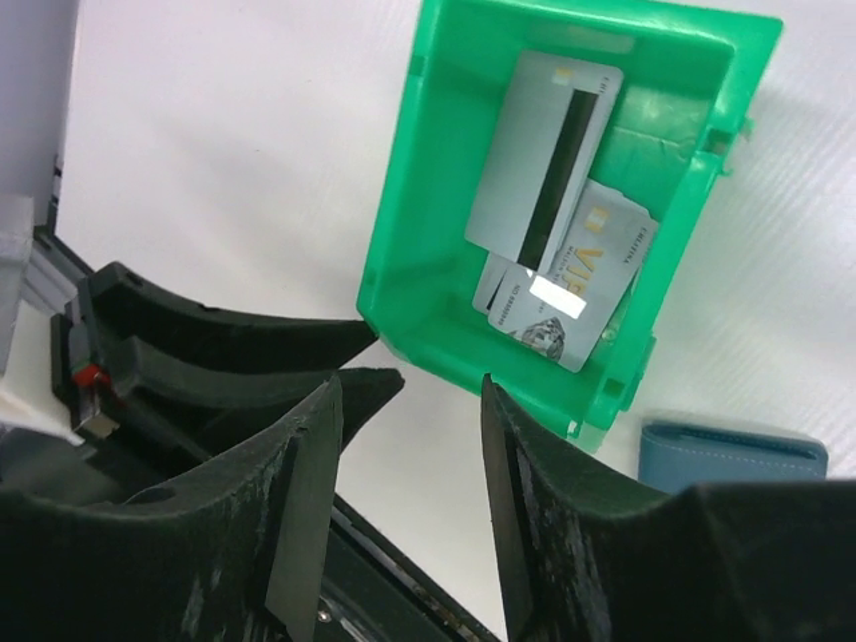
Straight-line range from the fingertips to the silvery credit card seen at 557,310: 14.6 centimetres.
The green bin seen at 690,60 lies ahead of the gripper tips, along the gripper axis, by 10.6 centimetres.
